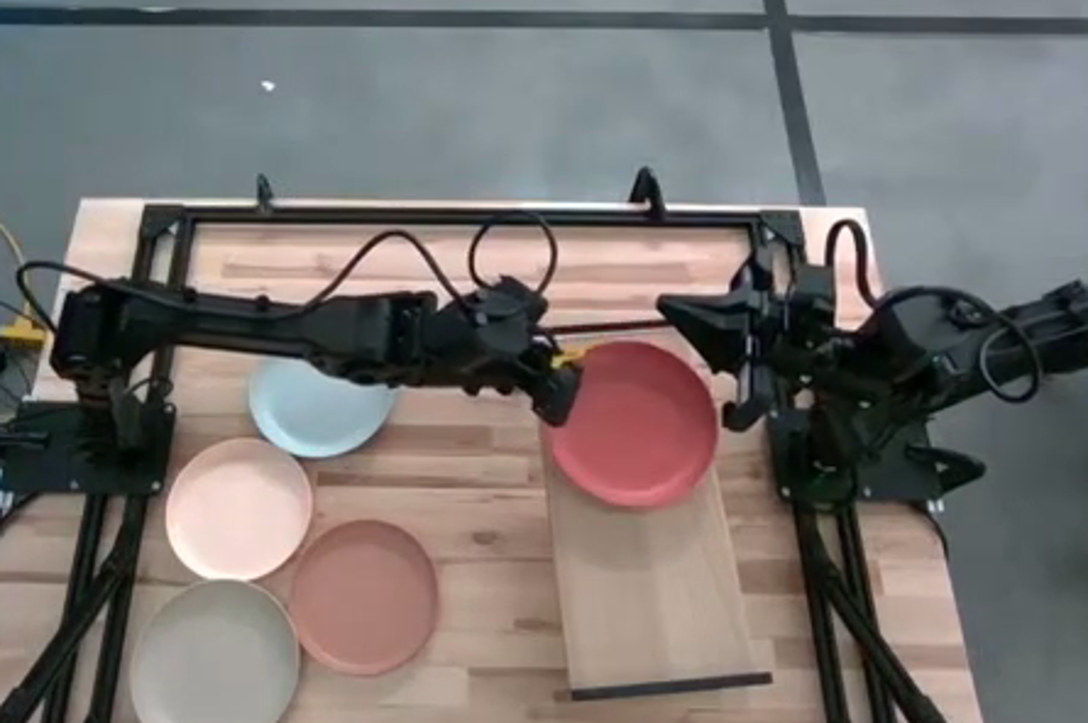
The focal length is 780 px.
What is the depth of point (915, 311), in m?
0.593
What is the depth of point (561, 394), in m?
0.727
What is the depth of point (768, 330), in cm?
67.9
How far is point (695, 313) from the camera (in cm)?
66.7
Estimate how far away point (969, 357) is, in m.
0.681
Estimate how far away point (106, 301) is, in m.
0.703
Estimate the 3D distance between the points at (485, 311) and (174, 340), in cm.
26.9
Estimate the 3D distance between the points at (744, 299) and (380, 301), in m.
0.317
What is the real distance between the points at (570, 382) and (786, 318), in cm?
19.4
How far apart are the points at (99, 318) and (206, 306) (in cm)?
10.7
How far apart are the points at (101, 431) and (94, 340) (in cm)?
24.4
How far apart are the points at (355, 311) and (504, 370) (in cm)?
16.3
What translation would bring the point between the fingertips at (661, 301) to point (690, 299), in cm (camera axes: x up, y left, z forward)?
0.2, -2.5, -0.3
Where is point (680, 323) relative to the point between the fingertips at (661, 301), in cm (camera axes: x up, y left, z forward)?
-1.9, -1.7, -0.2
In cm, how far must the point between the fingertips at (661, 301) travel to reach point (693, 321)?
3.2
